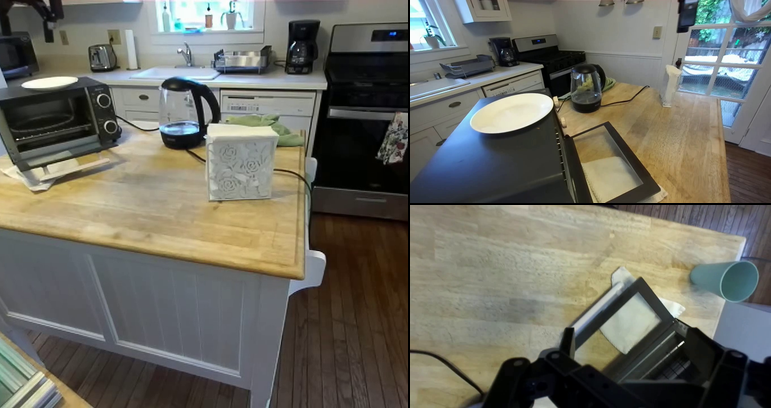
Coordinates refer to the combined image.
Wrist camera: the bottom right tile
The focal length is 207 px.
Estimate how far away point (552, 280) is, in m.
0.49
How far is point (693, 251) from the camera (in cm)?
53.5
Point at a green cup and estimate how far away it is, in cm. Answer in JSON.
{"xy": [709, 277], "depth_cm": 47.4}
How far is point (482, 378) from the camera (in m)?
0.52
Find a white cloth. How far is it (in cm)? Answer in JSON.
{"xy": [630, 329], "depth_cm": 54.1}
